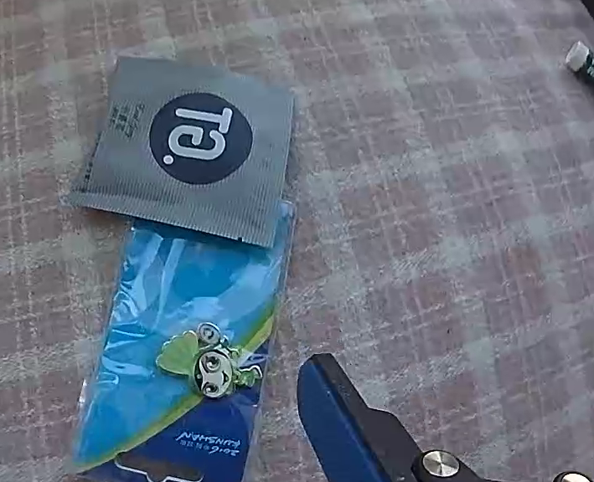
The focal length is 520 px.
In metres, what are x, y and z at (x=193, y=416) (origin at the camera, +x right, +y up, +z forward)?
(-0.029, -0.054, 0.149)

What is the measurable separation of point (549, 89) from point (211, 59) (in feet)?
0.543

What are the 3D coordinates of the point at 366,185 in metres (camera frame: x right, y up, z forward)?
(0.026, 0.020, 0.190)

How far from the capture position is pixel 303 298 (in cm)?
17.2

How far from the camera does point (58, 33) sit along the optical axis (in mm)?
190

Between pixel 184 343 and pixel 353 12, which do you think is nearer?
pixel 184 343

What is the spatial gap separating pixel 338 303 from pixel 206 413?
0.187ft

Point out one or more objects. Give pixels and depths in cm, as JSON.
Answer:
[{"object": "blue badge card", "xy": [192, 367], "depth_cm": 15.3}, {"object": "grey sachet", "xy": [188, 150], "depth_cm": 17.5}]

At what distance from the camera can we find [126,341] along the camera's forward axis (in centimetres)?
15.2

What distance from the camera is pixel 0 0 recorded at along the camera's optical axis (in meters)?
0.192

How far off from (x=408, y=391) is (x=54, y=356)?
0.392 feet

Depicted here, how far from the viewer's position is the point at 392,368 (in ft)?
0.559

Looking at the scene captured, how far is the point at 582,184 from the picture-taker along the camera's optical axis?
21.3cm

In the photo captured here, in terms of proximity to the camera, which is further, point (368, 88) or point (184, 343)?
point (368, 88)

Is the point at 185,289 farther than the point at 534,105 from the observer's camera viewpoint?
No

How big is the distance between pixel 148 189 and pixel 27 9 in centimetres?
11.3

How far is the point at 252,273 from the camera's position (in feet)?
0.548

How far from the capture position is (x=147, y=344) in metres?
0.153
